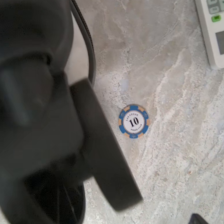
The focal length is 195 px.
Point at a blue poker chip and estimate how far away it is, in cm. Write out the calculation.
Pixel: (134, 120)
Edge pixels: (118, 121), (148, 121)
Size in pixels = 148 − 118 = 30 px
Physical size ≈ 4.0 cm
Depth = focal length × physical size / size in pixels = 195 × 4.0 / 30 = 26.0 cm
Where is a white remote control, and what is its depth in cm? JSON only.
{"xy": [222, 8], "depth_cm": 24.3}
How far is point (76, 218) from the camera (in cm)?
8.5
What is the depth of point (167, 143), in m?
0.259
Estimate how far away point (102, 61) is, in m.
0.259
